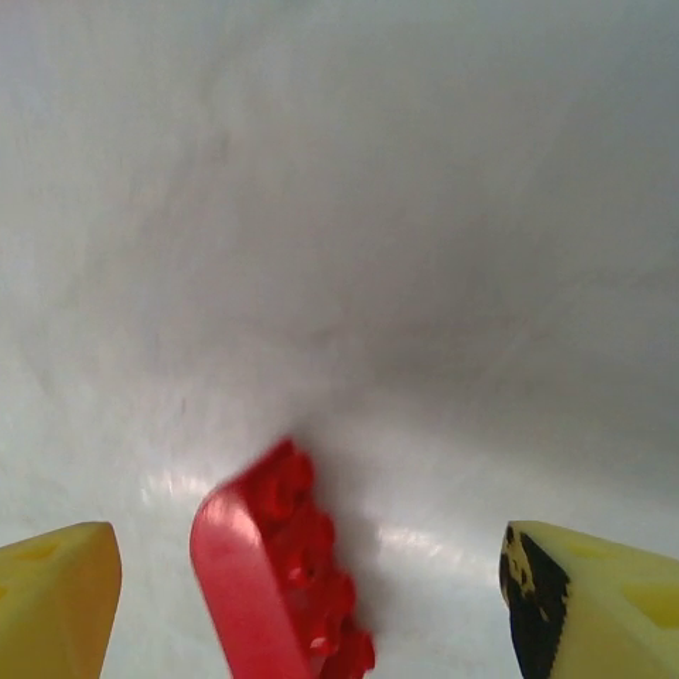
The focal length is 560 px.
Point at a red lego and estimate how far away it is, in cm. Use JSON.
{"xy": [280, 597], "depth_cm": 11.9}
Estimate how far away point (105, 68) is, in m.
0.149
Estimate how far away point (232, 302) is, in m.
0.145
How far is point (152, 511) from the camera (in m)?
0.161
